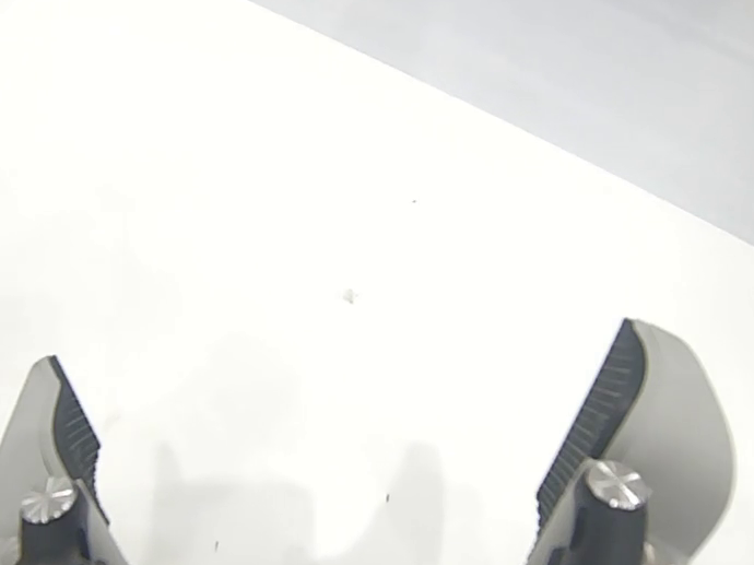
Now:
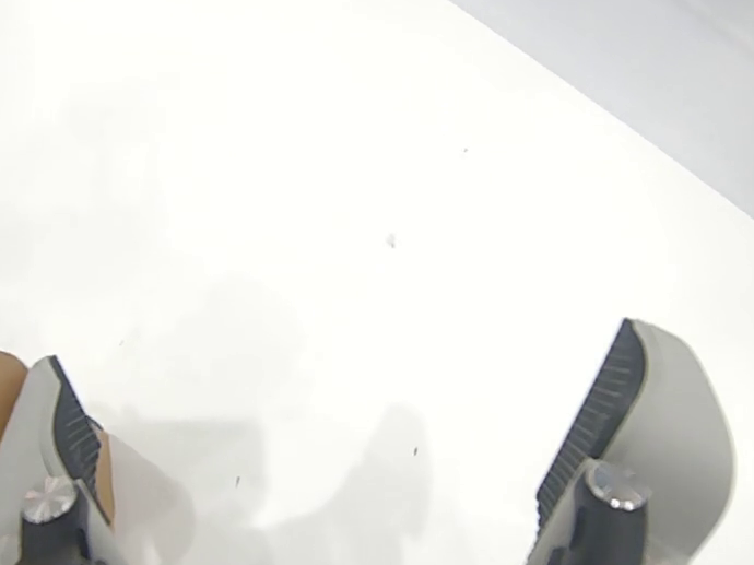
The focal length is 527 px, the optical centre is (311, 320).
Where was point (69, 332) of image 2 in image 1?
hidden
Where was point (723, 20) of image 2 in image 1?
[698, 23]
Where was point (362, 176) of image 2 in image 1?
[330, 230]
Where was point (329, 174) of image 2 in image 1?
[300, 232]
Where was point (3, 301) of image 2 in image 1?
[14, 384]
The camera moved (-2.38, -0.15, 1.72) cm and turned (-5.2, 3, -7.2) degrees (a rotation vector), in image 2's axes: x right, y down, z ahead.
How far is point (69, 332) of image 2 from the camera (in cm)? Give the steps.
Same point in image 1: hidden, so can't triangulate
Estimated depth: about 22.5 cm
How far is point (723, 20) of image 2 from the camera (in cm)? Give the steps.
Same point in image 1: (698, 23)
Lens distortion: too large to triangulate
Estimated depth: about 159.0 cm
